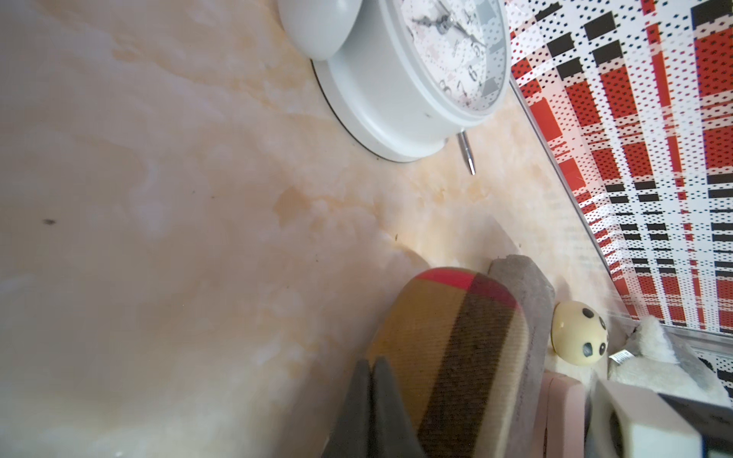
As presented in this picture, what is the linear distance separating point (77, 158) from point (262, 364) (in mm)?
97

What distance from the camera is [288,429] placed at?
0.121 metres

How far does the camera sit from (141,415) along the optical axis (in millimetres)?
91

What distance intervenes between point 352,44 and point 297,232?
84 mm

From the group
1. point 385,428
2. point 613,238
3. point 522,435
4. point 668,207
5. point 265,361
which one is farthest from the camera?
point 613,238

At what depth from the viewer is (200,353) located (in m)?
0.102

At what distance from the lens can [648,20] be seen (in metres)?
0.238

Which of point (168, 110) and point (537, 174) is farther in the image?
point (537, 174)

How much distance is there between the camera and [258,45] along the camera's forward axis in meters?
0.120

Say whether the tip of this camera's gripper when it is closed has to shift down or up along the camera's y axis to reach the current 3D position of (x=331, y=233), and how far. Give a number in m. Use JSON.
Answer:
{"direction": "up", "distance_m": 0.047}

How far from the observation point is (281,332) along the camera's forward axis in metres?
0.121

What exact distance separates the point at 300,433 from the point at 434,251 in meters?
0.129

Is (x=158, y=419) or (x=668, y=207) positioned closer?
(x=158, y=419)

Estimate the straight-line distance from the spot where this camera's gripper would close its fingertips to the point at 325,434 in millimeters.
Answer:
66

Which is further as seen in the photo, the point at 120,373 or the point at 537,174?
the point at 537,174

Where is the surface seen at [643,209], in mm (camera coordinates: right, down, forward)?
(446, -26, 419)

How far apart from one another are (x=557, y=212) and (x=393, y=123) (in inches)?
12.23

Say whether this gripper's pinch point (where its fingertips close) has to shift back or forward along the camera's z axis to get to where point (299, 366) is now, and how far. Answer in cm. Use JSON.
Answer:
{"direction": "forward", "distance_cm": 3.0}

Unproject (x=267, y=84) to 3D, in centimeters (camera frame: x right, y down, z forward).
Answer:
(-4.8, -6.3, 12.2)

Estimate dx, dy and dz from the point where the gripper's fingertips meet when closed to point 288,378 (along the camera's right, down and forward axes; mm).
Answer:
(-39, 17, 27)

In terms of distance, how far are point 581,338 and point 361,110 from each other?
0.332m

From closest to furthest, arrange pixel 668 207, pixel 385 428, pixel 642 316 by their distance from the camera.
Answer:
pixel 385 428
pixel 668 207
pixel 642 316

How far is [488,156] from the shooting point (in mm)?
240

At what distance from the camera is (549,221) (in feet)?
1.045

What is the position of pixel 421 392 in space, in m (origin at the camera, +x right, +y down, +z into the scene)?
(0.018, 0.055, 0.092)

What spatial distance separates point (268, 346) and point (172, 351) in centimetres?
3.6

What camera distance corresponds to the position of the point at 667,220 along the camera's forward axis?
415 mm
